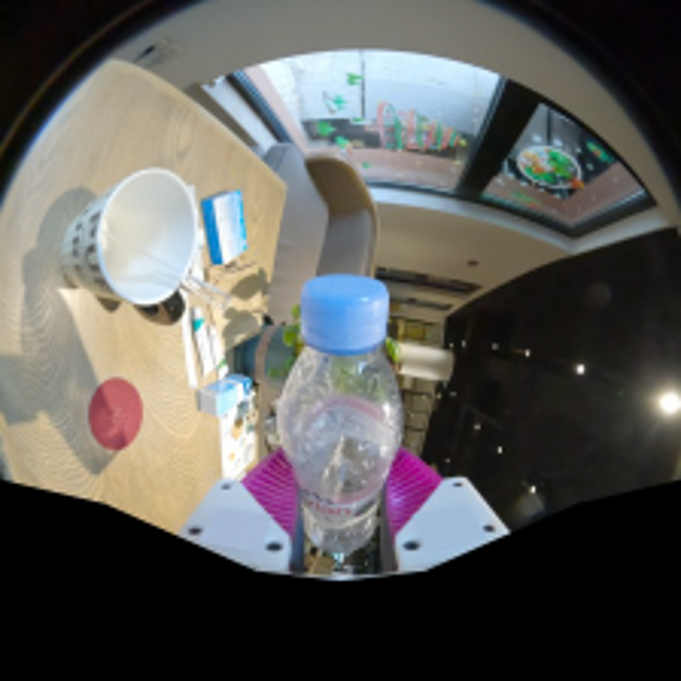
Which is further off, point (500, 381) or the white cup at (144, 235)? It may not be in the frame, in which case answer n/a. Point (500, 381)
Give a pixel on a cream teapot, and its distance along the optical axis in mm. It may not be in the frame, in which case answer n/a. n/a
